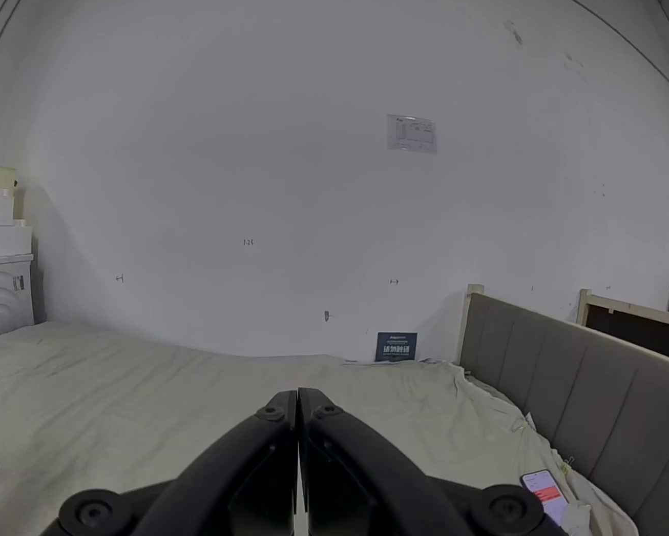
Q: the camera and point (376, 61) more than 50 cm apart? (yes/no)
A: yes
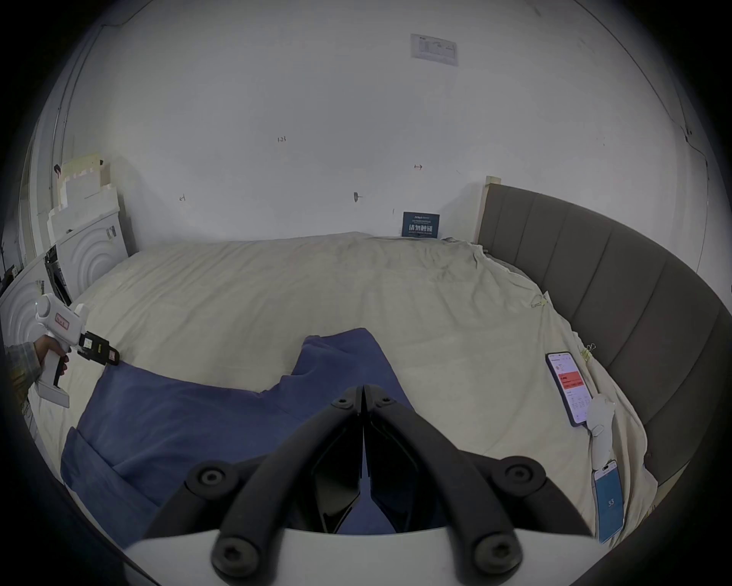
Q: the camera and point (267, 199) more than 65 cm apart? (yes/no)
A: yes
